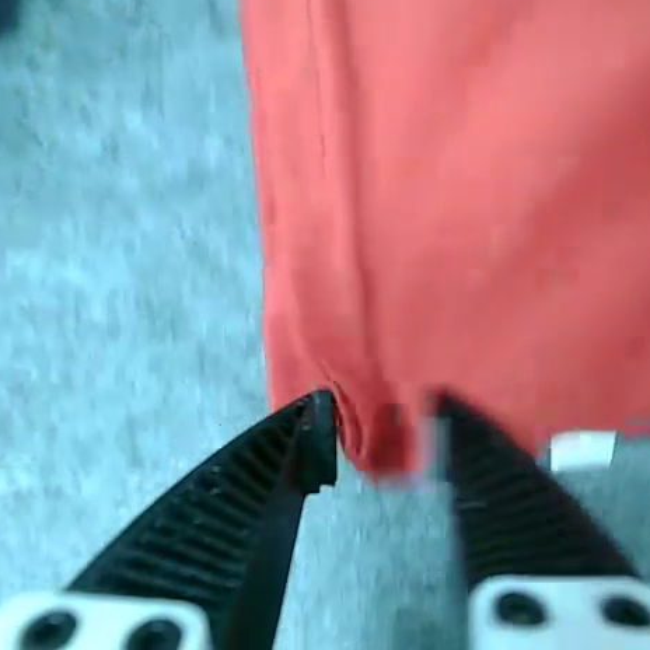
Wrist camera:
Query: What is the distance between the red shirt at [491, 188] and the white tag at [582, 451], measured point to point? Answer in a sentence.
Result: The distance of the red shirt at [491, 188] from the white tag at [582, 451] is about 6.8cm.
